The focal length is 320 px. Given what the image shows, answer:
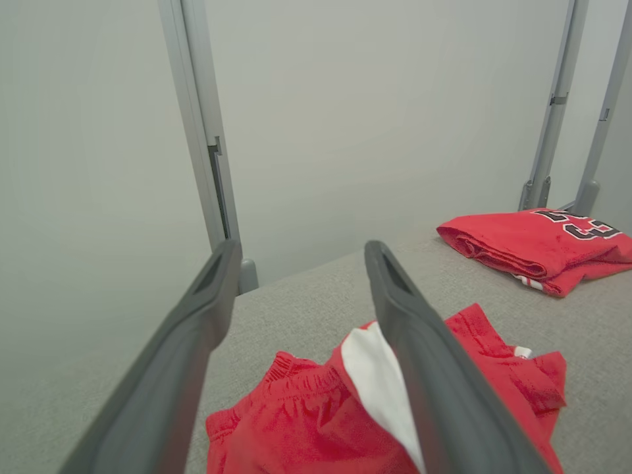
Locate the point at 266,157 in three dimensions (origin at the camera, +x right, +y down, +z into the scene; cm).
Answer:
(-9.2, -15.0, 59.8)

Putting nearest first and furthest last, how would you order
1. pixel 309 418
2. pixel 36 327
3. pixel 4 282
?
pixel 309 418 → pixel 4 282 → pixel 36 327

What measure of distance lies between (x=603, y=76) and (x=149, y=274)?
1.435 metres

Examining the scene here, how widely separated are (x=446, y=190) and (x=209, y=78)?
0.665 meters

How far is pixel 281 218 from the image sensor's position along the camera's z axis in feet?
2.181

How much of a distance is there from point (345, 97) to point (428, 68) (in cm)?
22.7

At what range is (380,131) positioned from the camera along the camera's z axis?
27.66 inches

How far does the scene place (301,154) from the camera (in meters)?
0.629

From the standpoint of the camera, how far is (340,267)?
1.384 ft

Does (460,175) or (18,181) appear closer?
(18,181)

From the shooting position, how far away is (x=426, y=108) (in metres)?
0.742

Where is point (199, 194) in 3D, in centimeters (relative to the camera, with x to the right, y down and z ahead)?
(-20.1, -7.4, 55.1)

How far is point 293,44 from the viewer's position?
54.3 cm

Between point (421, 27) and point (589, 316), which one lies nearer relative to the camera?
point (589, 316)

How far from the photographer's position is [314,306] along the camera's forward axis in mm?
339

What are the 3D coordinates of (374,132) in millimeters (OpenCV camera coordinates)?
(130, -229, 697)

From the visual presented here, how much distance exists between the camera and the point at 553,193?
112.0 centimetres

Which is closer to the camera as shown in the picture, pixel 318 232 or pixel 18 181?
pixel 18 181

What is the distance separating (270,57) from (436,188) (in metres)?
0.552

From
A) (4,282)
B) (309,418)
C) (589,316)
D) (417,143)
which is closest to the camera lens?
(309,418)

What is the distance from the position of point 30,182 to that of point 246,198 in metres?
0.322

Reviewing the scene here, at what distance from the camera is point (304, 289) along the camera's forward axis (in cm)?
37.6

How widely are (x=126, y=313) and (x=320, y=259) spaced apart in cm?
40.7
